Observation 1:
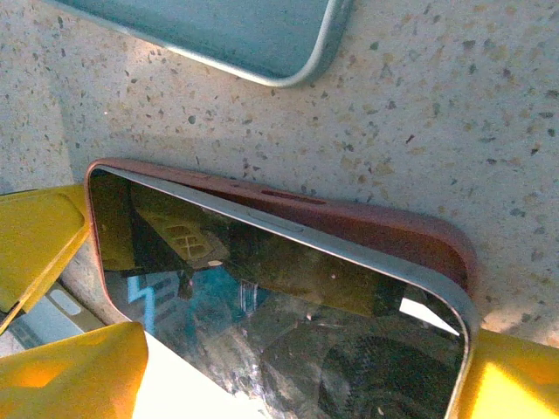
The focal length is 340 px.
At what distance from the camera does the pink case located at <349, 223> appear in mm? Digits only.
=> 93
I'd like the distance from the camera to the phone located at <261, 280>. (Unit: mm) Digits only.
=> 98
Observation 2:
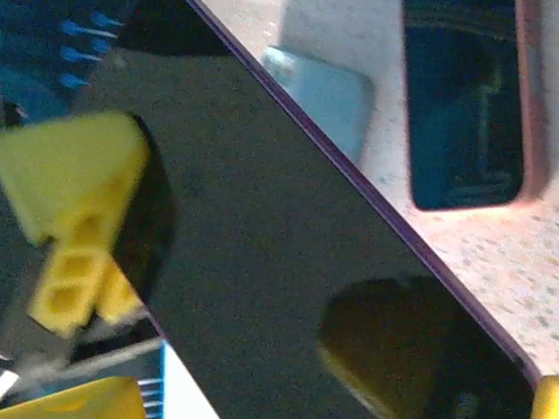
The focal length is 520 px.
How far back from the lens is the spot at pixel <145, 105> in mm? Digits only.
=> 142
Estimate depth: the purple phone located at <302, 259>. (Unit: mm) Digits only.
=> 113
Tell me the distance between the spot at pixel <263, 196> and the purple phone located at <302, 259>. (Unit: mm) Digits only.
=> 18
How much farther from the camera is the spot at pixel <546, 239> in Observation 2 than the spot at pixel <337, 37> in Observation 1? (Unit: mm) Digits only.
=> 99
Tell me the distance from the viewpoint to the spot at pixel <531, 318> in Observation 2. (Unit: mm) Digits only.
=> 194
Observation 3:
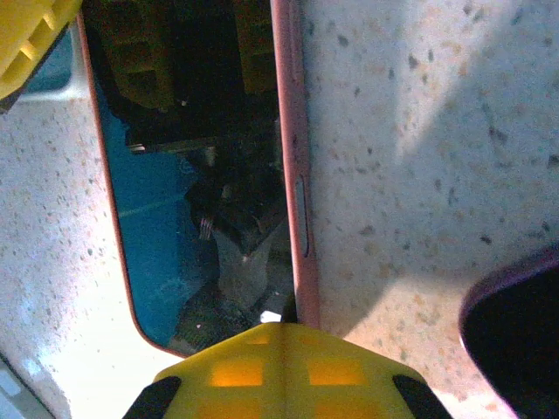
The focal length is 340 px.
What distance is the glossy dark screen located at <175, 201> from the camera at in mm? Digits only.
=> 109
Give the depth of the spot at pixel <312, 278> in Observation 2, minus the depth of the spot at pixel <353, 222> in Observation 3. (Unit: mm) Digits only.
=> 24
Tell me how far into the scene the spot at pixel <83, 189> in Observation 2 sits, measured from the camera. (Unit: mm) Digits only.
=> 134
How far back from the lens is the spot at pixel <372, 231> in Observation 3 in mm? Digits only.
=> 85
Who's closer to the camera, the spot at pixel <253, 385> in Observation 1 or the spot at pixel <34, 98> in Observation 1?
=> spot at pixel <253, 385> in Observation 1
